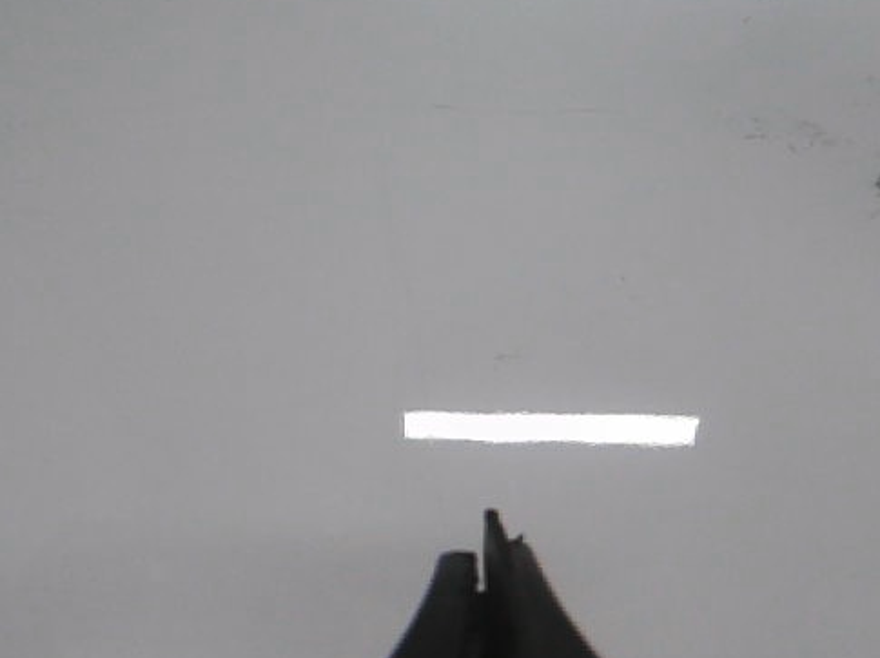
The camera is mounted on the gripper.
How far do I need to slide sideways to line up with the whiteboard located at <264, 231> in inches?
Left 3.2 inches.
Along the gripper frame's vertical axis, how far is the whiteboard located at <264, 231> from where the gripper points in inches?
Up 0.1 inches.
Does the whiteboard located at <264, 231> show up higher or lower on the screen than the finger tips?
Higher.
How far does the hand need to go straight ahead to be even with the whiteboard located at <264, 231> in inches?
9.5 inches.
